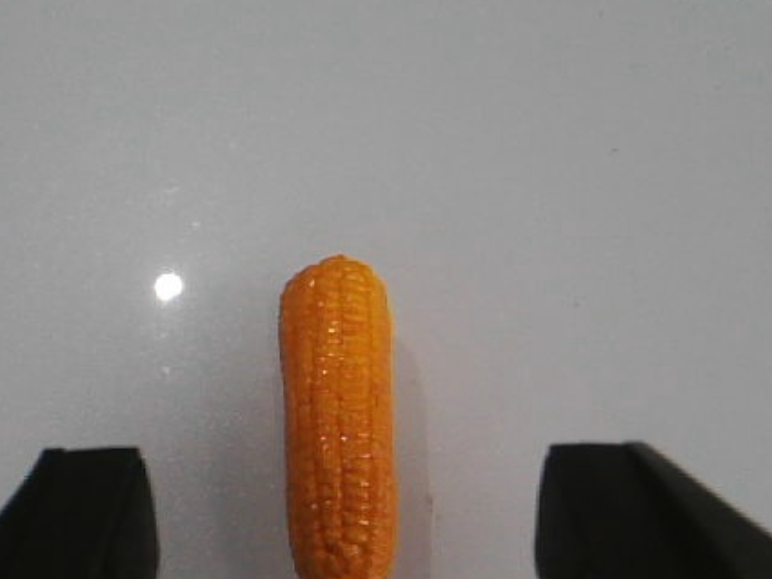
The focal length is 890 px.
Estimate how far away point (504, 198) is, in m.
0.409
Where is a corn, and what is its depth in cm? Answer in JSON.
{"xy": [335, 311], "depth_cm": 33.9}
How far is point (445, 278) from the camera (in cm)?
39.1
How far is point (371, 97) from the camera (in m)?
0.445
